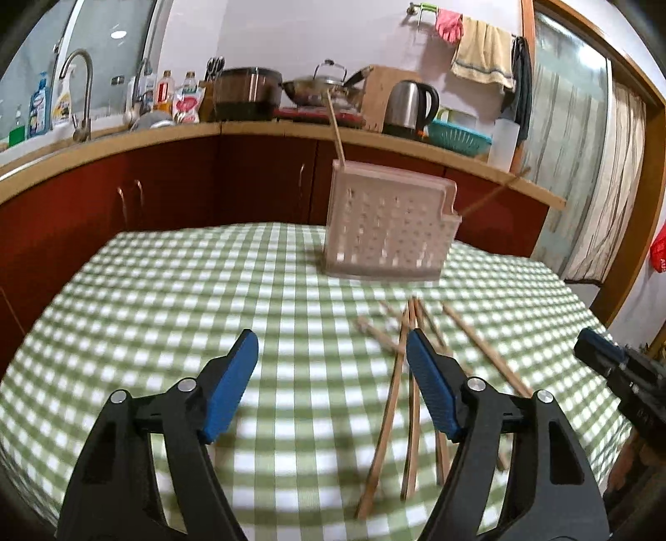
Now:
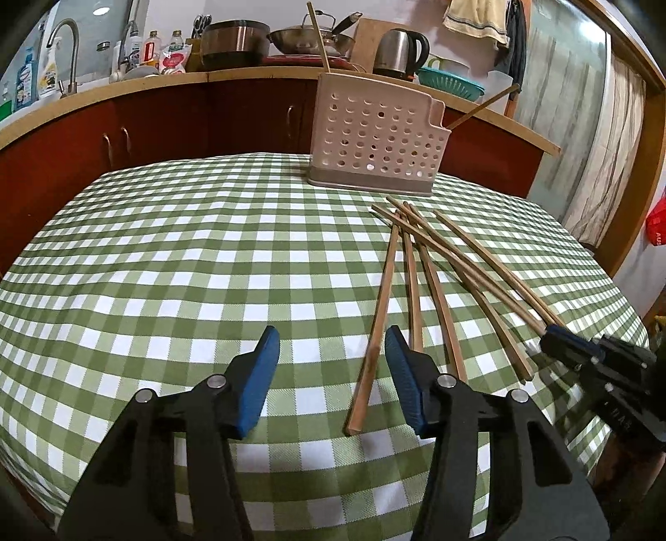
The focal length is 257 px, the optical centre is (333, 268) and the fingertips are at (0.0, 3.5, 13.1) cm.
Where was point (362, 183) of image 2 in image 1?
[374, 274]
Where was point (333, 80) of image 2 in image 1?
[348, 177]
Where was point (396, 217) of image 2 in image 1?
[405, 317]
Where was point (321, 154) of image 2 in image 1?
[336, 248]
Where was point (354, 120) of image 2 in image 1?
[368, 214]
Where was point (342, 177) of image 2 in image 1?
[355, 269]
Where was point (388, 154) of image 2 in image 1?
[400, 246]
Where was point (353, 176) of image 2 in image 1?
[366, 268]
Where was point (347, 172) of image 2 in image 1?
[361, 265]
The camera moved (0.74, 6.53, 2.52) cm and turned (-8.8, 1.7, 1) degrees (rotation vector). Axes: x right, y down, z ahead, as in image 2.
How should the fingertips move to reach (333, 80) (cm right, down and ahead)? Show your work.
Match in image 1: (348, 177)
Lens distortion: too large to triangulate
Depth by eye: about 22.9 cm
Right of the camera: about 0.0 cm
Down from the camera: about -21.0 cm
From the fingertips = (right, down, depth) - fingertips = (0.0, -21.0, 22.9) - (0.0, 3.5, 13.1) = (0.0, -24.5, 9.8) cm
Between the fingers? no
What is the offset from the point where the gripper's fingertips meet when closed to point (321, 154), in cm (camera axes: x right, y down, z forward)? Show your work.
Match in image 1: (336, 248)
Lens distortion: too large to triangulate
Depth by eye: about 29.3 cm
Right of the camera: about -1.5 cm
Down from the camera: about -14.0 cm
From the fingertips = (right, down, depth) - fingertips = (-1.5, -14.0, 29.3) - (0.0, 3.5, 13.1) = (-1.5, -17.5, 16.2) cm
Between the fingers? no
